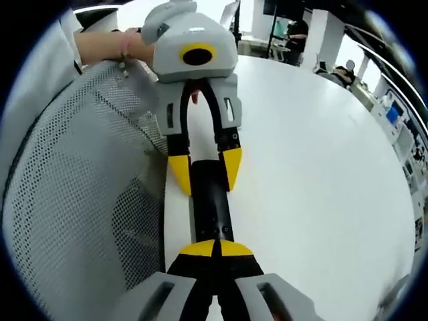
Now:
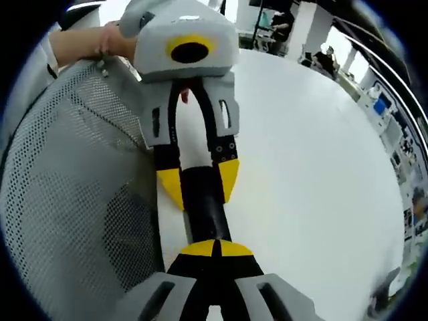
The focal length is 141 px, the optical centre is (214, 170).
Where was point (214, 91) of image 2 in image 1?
[219, 90]
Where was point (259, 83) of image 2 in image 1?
[271, 90]
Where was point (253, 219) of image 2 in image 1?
[255, 215]
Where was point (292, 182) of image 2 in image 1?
[298, 183]
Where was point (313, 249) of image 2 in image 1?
[318, 252]
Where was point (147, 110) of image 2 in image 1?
[161, 106]
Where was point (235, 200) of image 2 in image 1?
[240, 192]
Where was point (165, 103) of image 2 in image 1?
[178, 99]
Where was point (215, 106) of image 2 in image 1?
[220, 103]
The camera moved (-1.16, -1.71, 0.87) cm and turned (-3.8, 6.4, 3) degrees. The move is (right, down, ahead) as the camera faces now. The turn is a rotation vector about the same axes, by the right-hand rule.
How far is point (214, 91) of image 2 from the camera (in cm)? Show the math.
Match in image 1: (219, 90)
Lens distortion: too large to triangulate
Depth: about 10.5 cm
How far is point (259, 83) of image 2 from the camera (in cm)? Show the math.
Match in image 1: (271, 90)
Lens distortion: too large to triangulate
Depth: about 29.4 cm
